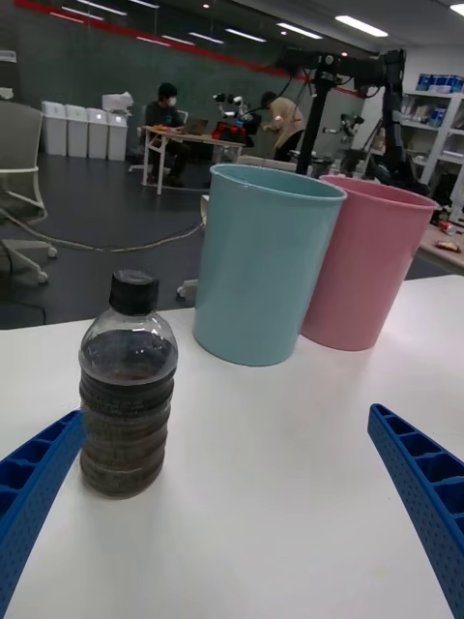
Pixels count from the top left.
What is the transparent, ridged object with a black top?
A plastic bottle
What's the front-to-back distance from the bottle located at (128,385) to the spot at pixel (87,167), relative to the camera?
5.25 m.
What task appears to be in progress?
The gripper appears to be approaching the items on the table, possibly to place the bottle in a bin.
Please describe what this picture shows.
The picture shows a dark-capped bottle beside a light blue bin and a pink bin on a white table, with blue gripper fingers at the edges and two people in a workspace behind.
